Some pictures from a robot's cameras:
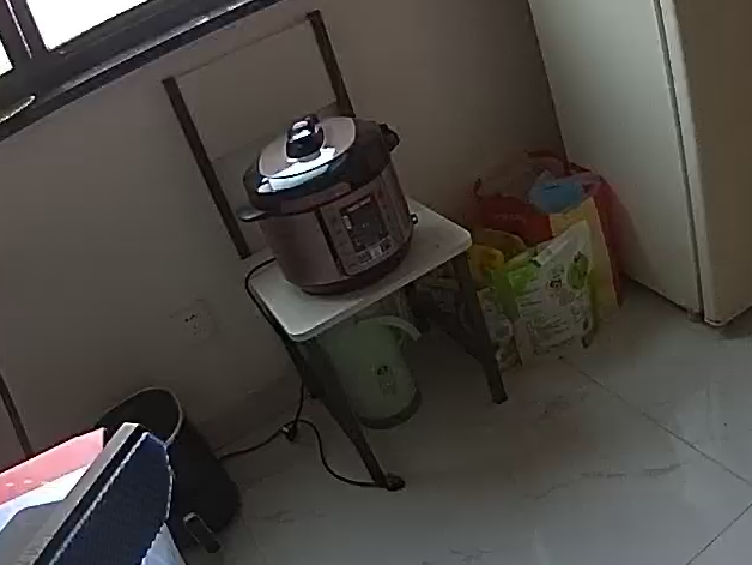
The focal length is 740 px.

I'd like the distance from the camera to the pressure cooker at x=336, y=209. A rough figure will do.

approx. 1.2 m

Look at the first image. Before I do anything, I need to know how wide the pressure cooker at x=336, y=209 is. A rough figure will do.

approx. 0.3 m

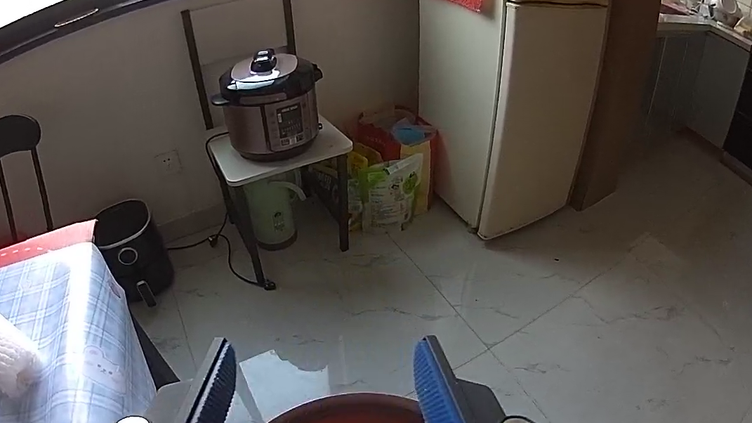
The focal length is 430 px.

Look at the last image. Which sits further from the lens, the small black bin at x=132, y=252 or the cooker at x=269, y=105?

the small black bin

